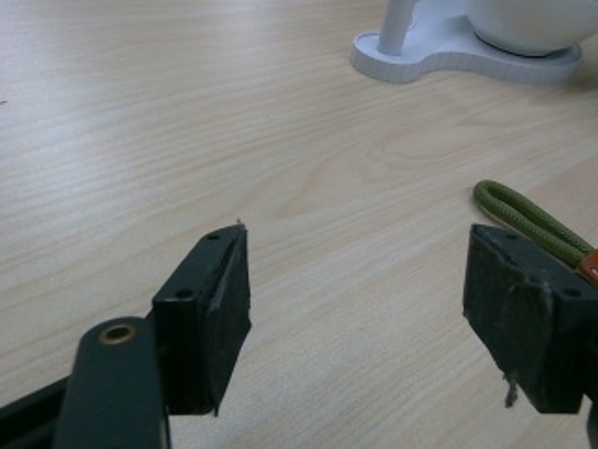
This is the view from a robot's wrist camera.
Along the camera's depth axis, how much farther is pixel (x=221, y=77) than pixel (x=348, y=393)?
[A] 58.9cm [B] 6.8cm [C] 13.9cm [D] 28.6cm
C
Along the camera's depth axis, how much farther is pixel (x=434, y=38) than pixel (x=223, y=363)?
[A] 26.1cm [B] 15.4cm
A
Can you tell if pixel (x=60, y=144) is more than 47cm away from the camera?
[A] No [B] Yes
A
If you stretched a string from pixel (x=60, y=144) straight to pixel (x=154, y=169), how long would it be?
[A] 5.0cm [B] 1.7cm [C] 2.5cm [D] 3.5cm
A
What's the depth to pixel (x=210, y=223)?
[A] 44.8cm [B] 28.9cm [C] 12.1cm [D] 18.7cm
D
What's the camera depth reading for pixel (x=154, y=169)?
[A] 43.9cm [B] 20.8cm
B
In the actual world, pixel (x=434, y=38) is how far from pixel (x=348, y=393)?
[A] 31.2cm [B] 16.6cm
A
